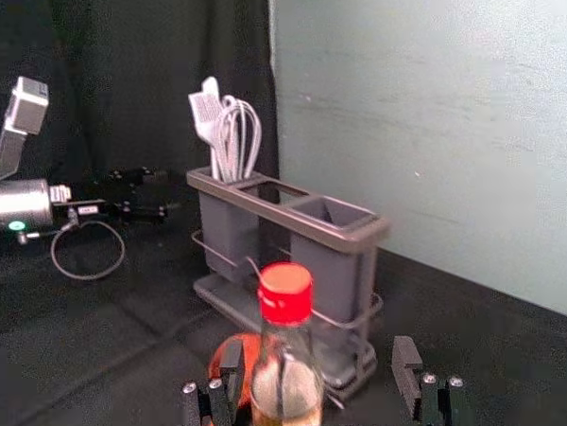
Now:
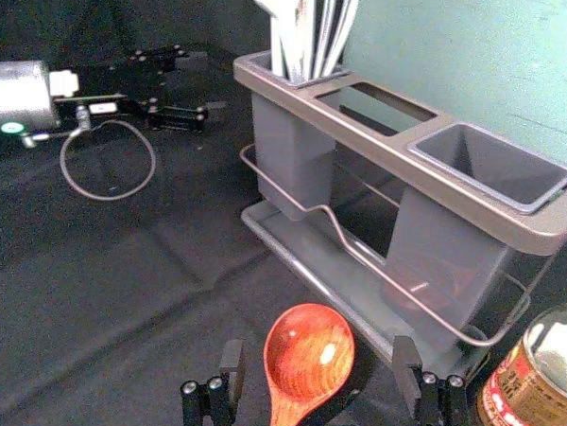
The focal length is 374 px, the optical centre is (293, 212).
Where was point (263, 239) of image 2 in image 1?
[209, 300]
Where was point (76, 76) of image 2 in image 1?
[69, 188]
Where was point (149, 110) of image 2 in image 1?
[124, 209]
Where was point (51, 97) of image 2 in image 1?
[51, 202]
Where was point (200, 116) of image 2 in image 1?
[162, 213]
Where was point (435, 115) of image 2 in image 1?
[308, 194]
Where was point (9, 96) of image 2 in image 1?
[24, 202]
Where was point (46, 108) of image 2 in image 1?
[47, 210]
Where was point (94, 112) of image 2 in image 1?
[81, 213]
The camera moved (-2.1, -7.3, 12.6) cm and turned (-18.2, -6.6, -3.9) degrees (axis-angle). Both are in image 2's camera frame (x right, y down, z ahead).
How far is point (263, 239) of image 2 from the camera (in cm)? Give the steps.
Same point in image 1: (209, 300)
Lens distortion: small
With the camera's turn undone = (209, 300) rotated by (18.2, 6.6, 3.9) degrees = (253, 175)
Shift in y = 175 - 239 = -64 px
Pixels from centre = 175 - 212 = -37 px
Depth = (focal length × move down - pixels from centre × move ahead) / shift = (374 × (-7.3) - (-37) × 12.6) / (-64) = (-2730.2 - (-466.2)) / (-64) = -2264 / (-64) = 35.4 cm
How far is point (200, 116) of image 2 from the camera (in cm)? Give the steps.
Same point in image 1: (162, 213)
Lens distortion: small
With the camera's turn undone = (162, 213) rotated by (18.2, 6.6, 3.9) degrees = (208, 84)
Shift in y = 84 - 116 = -32 px
Pixels from centre = 84 - 212 = -128 px
Depth = (focal length × move down - pixels from centre × move ahead) / shift = (374 × (-7.3) - (-128) × 12.6) / (-32) = (-2730.2 - (-1612.8)) / (-32) = -1117.4 / (-32) = 34.9 cm
